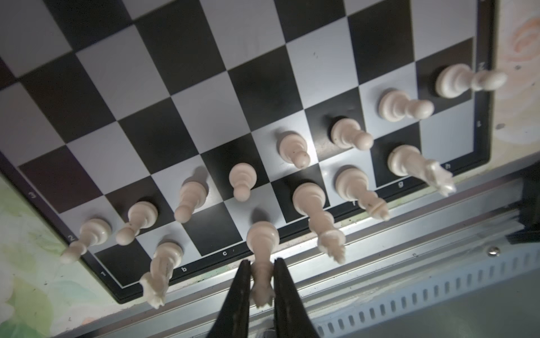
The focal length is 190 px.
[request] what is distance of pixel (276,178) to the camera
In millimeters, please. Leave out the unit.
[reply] 117
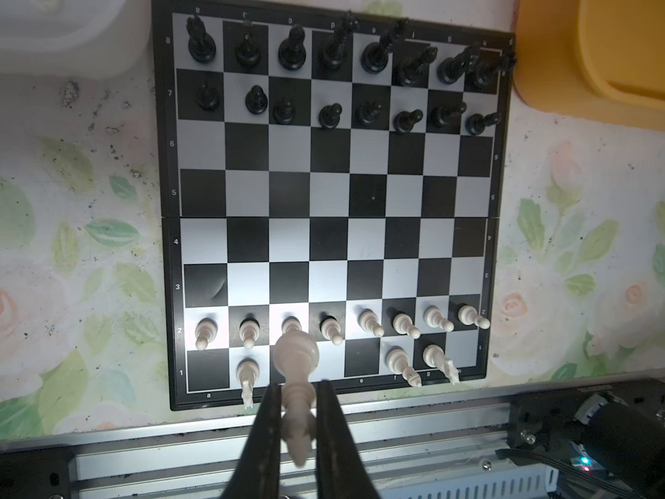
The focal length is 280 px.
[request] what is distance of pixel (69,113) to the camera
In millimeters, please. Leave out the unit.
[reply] 176
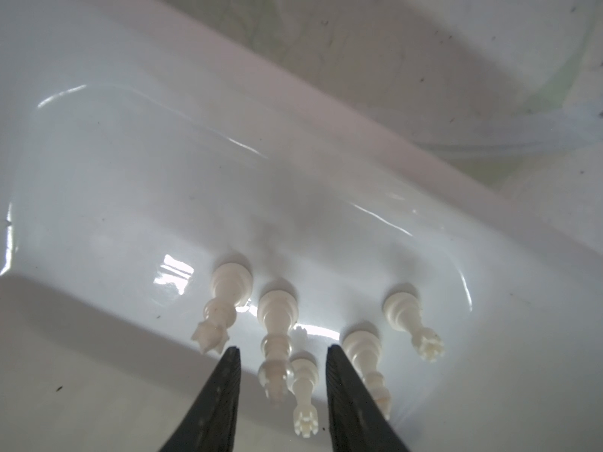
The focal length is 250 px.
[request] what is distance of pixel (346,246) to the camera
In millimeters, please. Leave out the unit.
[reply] 121
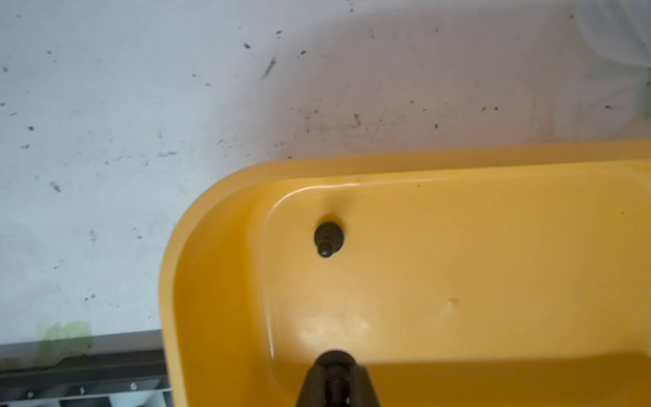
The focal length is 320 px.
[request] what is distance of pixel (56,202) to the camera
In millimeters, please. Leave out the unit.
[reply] 184
